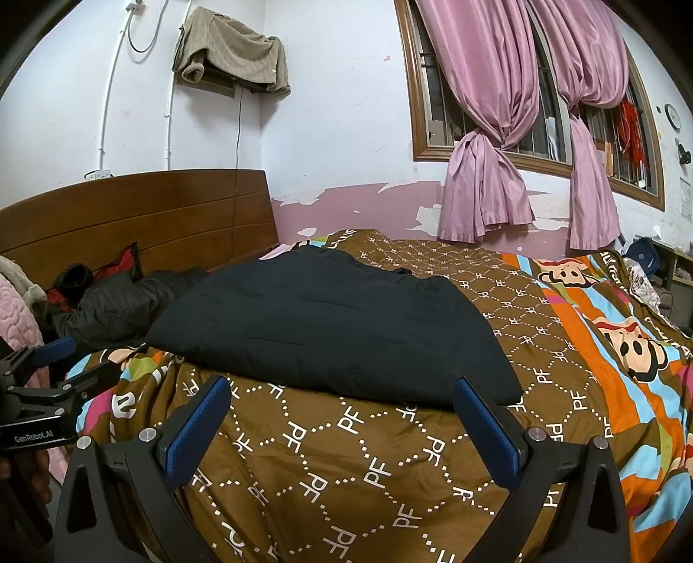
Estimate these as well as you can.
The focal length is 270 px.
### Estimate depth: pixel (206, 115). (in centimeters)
108.2

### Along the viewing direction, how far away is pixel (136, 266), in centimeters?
75.1

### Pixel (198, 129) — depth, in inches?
41.7

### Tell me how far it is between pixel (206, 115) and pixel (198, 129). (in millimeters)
120

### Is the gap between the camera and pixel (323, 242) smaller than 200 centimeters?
Yes.

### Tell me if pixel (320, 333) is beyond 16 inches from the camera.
No.

